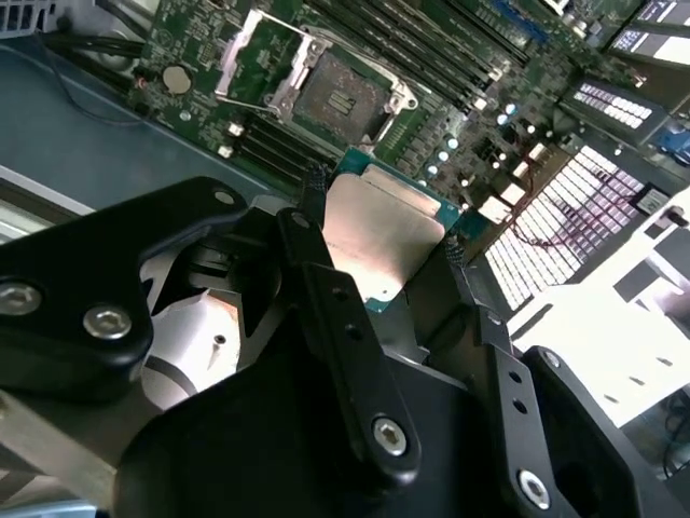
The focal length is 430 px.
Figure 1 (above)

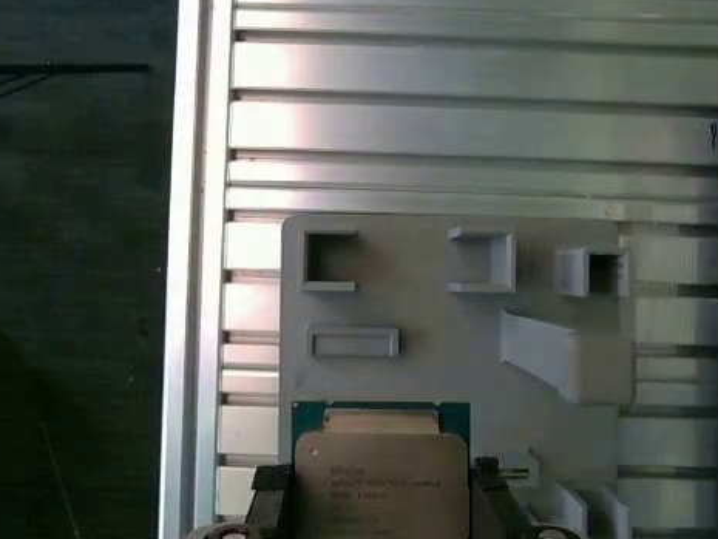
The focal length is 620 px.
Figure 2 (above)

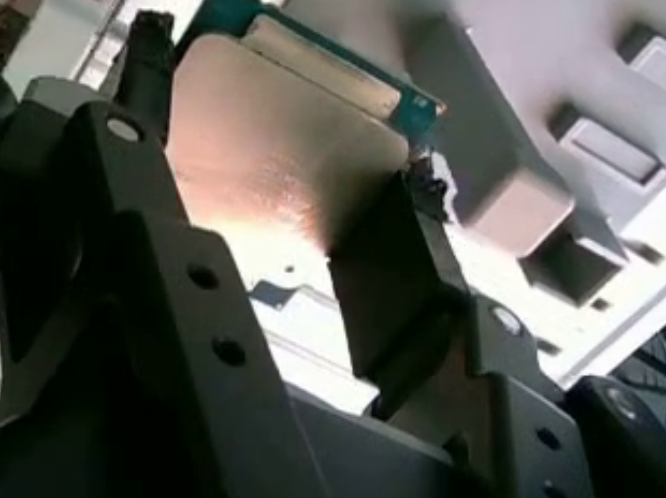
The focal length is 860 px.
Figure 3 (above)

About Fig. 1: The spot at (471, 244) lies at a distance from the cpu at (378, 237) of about 26cm.
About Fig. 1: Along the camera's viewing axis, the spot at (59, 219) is 22cm out.
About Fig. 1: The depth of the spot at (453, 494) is 7cm.
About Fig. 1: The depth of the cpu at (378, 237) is 15cm.
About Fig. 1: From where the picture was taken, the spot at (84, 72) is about 33cm away.
